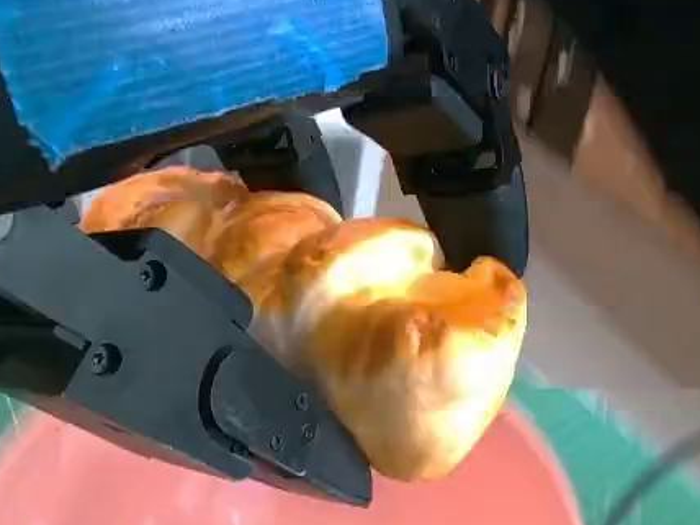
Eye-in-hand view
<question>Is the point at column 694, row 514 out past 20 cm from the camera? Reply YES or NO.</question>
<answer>YES.</answer>
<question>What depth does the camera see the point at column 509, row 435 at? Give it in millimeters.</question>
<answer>Estimated at 275 mm.</answer>
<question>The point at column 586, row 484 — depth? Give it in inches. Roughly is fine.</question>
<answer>15 in or so.</answer>
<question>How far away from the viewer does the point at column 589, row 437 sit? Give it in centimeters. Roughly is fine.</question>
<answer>Estimated at 41 cm.</answer>
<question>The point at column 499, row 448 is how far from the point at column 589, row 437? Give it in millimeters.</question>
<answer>167 mm</answer>
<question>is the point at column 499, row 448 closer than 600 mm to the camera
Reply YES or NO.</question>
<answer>YES.</answer>
